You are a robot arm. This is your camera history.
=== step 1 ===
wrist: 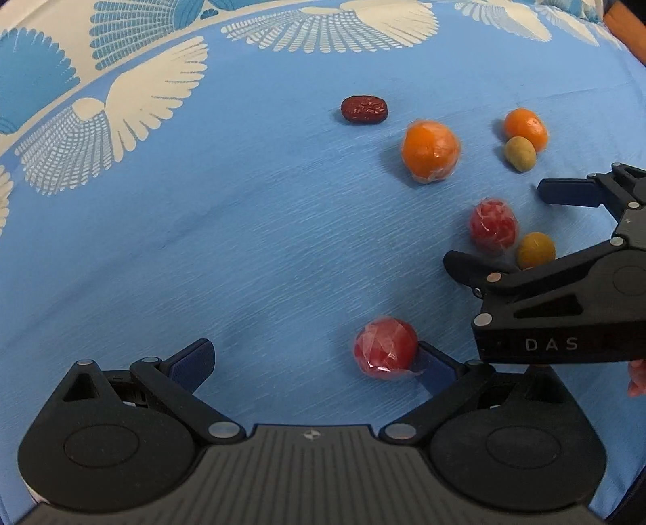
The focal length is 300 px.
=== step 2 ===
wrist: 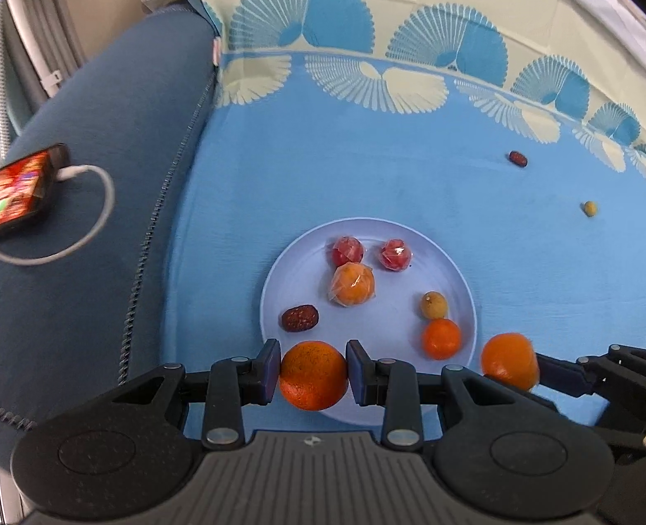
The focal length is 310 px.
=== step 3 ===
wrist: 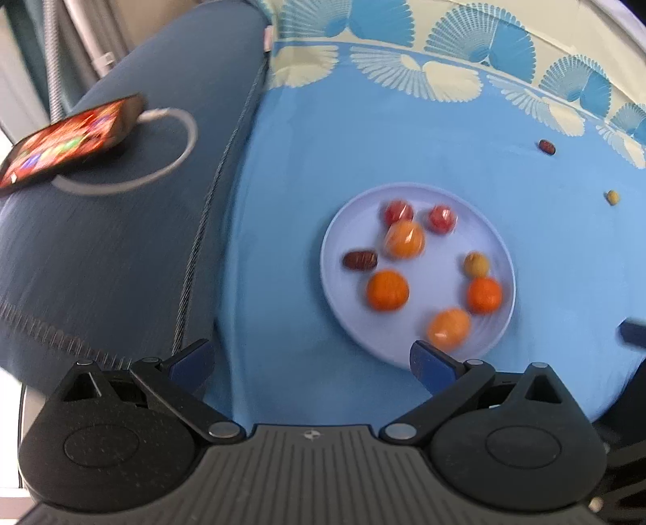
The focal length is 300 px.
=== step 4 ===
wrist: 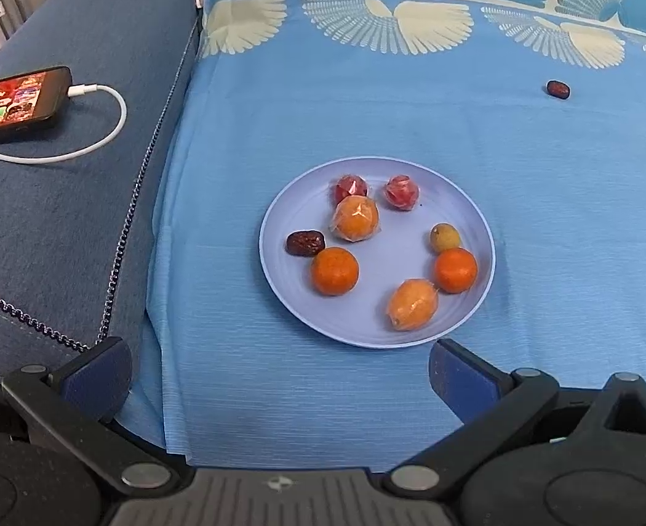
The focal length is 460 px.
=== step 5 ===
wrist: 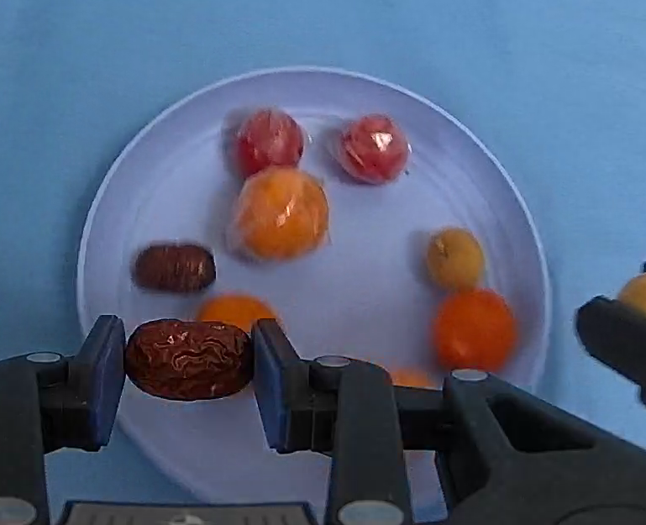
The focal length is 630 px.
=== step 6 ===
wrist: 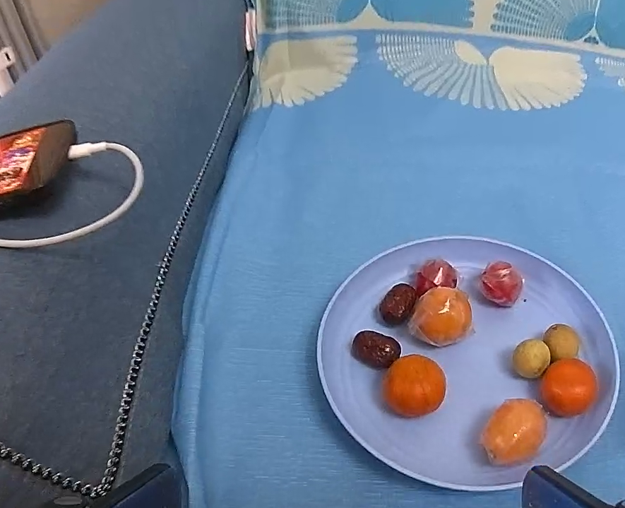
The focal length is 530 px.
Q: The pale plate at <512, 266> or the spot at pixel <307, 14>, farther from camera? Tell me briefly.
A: The farther one is the spot at pixel <307, 14>.
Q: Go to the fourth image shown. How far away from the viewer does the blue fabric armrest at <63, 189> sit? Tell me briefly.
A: The depth is 282 millimetres.
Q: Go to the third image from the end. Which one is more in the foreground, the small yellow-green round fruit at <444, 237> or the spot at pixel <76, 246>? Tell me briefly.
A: The spot at pixel <76, 246> is closer to the camera.
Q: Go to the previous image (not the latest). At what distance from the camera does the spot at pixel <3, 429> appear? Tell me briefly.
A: Depth: 75 millimetres.
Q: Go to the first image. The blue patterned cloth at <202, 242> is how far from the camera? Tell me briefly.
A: It's about 173 millimetres away.
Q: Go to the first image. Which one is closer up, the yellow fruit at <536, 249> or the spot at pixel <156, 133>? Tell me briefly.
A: Looks like the yellow fruit at <536, 249>.
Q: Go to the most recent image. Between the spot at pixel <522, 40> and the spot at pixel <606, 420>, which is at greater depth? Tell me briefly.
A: I'd go with the spot at pixel <522, 40>.
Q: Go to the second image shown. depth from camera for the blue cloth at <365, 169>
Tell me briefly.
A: Looks like 383 millimetres.
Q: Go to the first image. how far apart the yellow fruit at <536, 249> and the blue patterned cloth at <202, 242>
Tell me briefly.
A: About 201 millimetres.
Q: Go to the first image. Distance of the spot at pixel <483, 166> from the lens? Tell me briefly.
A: About 178 millimetres from the camera.
